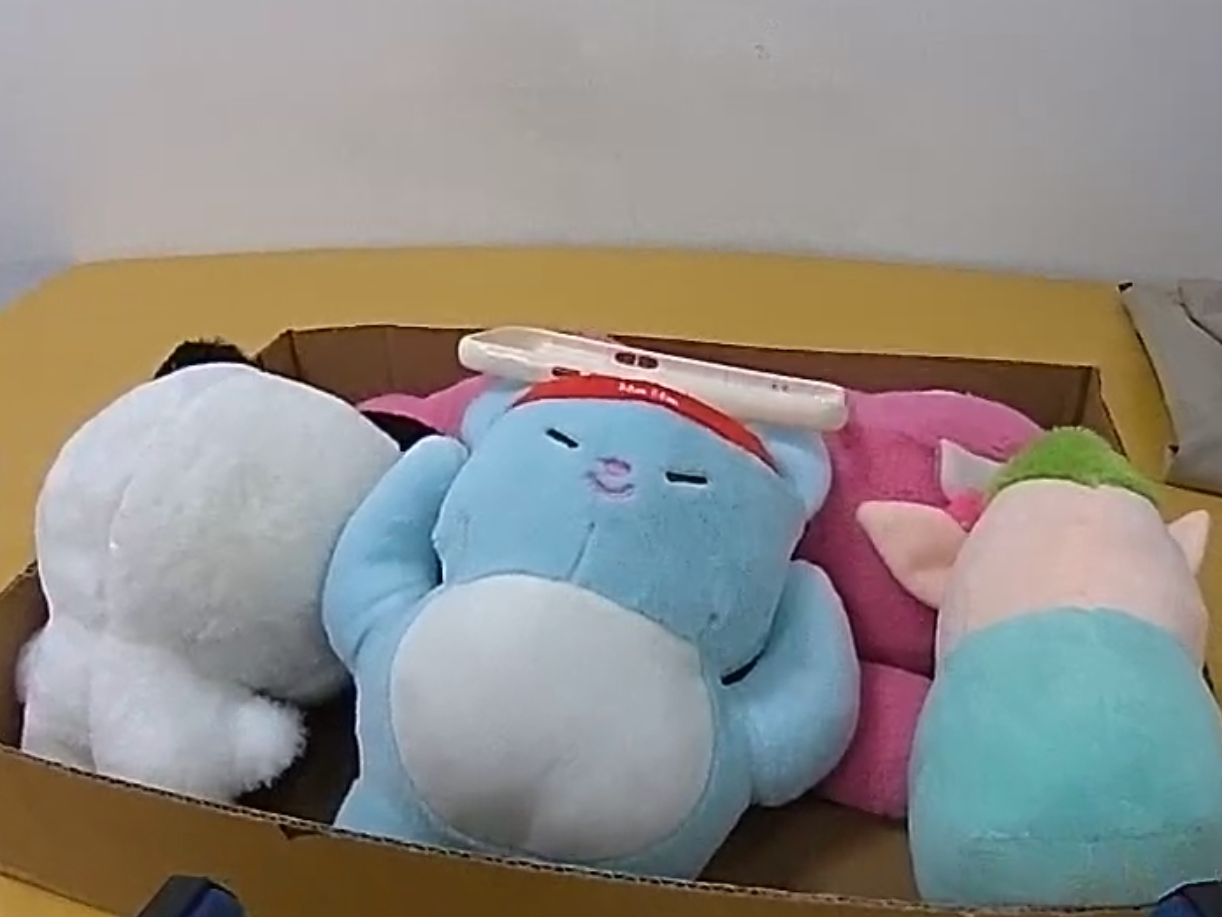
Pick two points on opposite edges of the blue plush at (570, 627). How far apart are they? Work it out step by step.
Physical size: about 17.4 cm
Edge pixels: (324, 600), (856, 660)
Size in pixels = sqrt((856 - 324)^2 + (660 - 600)^2) = 535 px
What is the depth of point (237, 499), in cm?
33.7
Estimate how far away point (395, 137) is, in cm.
88.6
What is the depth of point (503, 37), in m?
0.827
